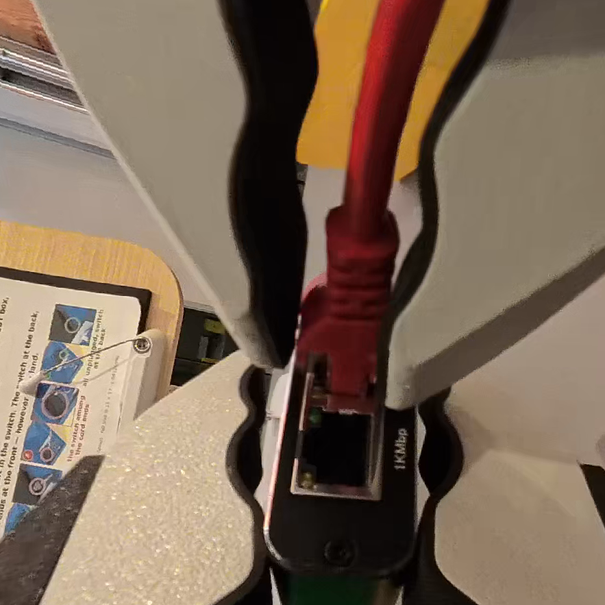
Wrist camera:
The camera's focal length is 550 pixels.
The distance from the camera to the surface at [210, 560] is 2.8 in.
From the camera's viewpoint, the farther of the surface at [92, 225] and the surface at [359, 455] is the surface at [92, 225].
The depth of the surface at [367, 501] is 3.0 in.
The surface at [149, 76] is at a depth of 2.4 in.
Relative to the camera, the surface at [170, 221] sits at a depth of 2.7 in.
